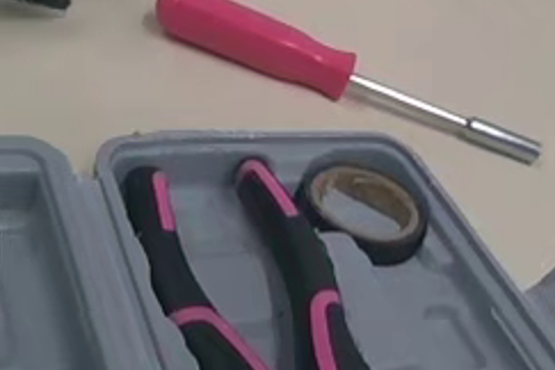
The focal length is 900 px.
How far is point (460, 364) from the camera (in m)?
0.26
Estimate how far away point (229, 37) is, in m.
0.36
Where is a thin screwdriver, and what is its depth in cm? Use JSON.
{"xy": [195, 14], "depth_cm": 36.3}
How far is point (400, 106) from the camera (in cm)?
38.2
